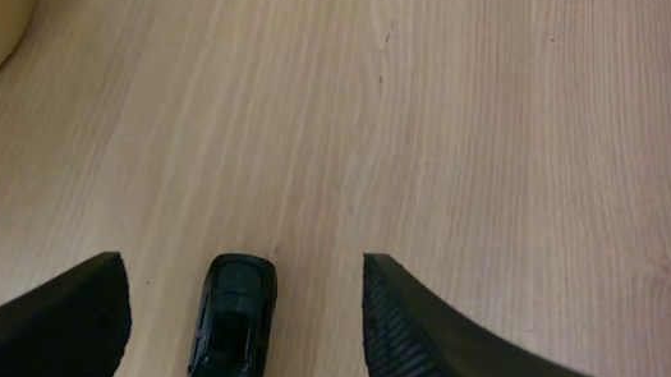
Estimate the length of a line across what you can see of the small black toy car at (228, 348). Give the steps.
Actual span ≈ 2.7 cm
Opposite edges: (193, 343), (266, 355)
Span in the image = √((266 - 193)² + (355 - 343)²) = 74 px
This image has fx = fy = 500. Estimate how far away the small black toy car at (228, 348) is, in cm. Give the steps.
Distance from the camera = focal length · actual span / span in the image = 500 · 2.7 / 74 = 18.2 cm
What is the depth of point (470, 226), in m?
0.216
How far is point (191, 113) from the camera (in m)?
0.228
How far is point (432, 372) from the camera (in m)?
0.074
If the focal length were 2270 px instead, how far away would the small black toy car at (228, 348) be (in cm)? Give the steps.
Distance from the camera = focal length · actual span / span in the image = 2270 · 2.7 / 74 = 82.8 cm
